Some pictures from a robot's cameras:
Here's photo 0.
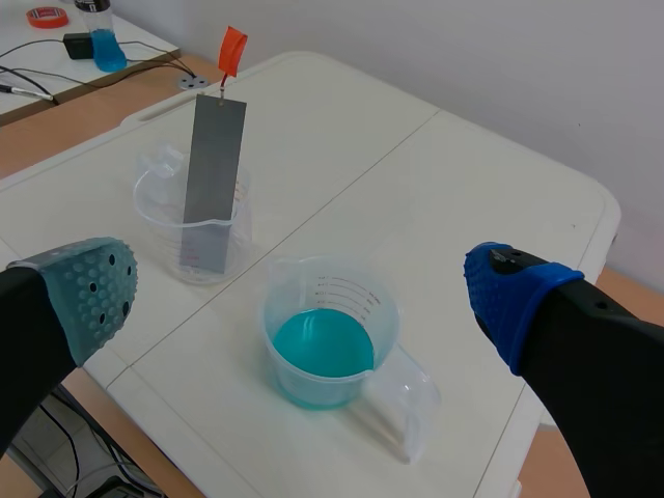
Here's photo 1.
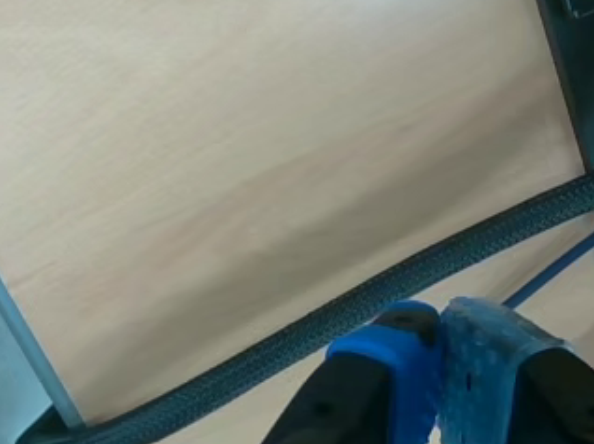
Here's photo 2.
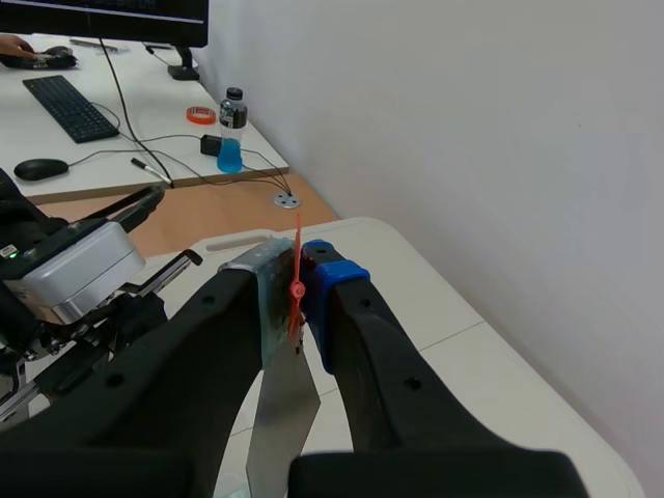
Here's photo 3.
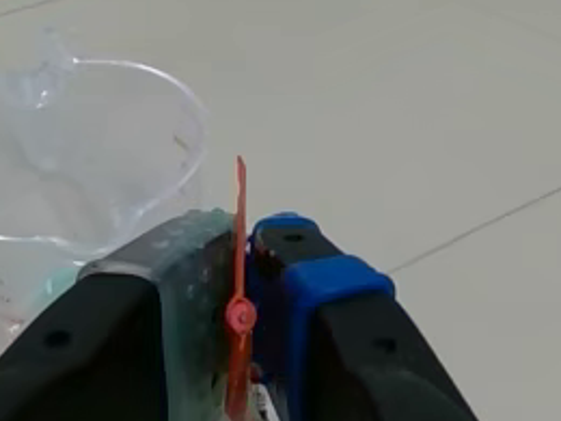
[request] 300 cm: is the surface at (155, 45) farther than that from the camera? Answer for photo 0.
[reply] no
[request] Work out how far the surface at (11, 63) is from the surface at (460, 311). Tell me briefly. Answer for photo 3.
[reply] Close to 26.1 cm.
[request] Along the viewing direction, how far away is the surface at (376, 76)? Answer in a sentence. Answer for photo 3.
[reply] I'd say 44.0 cm.
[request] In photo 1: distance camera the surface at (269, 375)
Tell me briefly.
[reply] About 29.0 cm.
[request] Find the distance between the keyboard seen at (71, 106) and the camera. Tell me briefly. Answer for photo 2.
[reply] 117.4 cm from the camera.
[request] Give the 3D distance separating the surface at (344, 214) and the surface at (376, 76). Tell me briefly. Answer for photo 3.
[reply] ~10.2 cm
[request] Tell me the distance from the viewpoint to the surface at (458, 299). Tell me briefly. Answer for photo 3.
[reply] Close to 33.8 cm.
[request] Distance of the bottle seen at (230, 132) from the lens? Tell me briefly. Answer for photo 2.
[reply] Depth: 106.7 cm.
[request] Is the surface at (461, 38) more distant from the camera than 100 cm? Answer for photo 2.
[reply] no
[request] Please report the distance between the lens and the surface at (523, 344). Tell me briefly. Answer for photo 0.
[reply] Roughly 9.3 cm.
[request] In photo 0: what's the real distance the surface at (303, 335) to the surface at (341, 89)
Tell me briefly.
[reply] About 42.4 cm.
